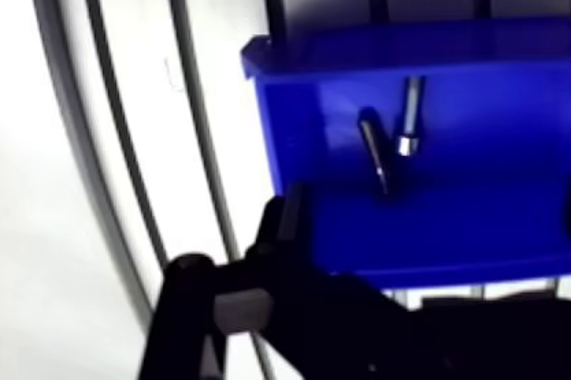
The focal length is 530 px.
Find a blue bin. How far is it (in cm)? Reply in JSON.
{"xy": [542, 93], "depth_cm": 25.6}
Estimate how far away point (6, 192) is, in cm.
29.3
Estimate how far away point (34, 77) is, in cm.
25.8
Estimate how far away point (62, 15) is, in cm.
25.6
